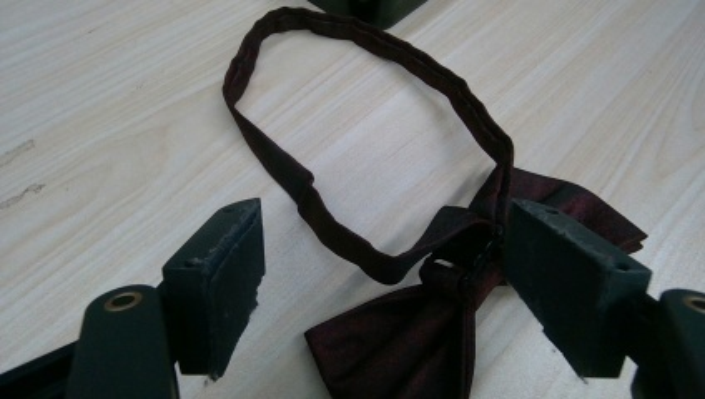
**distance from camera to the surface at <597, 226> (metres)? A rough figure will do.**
0.13 m.

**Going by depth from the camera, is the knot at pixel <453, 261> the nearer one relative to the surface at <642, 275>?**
No.

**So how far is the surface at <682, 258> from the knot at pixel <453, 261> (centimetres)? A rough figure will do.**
11 cm.

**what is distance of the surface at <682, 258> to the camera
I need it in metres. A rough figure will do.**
0.15 m.

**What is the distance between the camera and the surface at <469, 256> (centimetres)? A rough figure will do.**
12 cm.

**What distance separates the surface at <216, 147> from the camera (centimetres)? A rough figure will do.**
17 cm.

